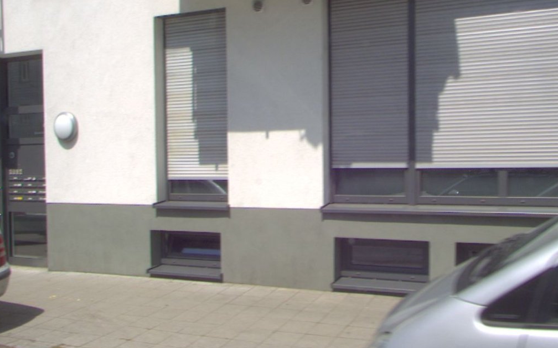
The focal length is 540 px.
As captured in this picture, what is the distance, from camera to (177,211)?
7.09 metres

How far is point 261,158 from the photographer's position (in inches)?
259

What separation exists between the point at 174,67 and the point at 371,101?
2.76 metres

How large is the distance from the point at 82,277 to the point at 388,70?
491 cm

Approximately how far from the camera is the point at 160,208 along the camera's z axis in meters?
7.16

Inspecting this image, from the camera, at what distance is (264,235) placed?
21.5 feet

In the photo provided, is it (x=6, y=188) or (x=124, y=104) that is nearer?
(x=124, y=104)

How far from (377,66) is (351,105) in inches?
20.5

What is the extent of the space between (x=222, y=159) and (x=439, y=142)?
2.76 m

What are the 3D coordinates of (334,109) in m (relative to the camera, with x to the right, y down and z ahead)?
(0.67, -0.73, 6.37)

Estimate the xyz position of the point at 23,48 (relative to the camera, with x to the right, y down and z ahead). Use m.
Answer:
(-3.73, -1.77, 8.27)

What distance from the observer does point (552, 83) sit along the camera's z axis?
17.5 ft

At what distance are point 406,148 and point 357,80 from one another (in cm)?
95

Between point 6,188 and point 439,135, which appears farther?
point 6,188

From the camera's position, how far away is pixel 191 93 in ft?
23.7

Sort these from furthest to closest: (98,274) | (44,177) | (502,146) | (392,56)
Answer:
1. (44,177)
2. (98,274)
3. (392,56)
4. (502,146)

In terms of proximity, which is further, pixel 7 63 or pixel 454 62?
pixel 7 63

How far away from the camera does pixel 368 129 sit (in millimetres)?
6190

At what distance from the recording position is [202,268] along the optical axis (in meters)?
7.20

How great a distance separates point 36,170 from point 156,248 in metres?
2.50

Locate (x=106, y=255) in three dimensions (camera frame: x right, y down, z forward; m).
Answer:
(-2.36, 1.08, 7.63)

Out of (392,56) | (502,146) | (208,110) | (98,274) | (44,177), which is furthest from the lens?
(44,177)

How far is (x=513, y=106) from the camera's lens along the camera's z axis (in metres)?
5.51
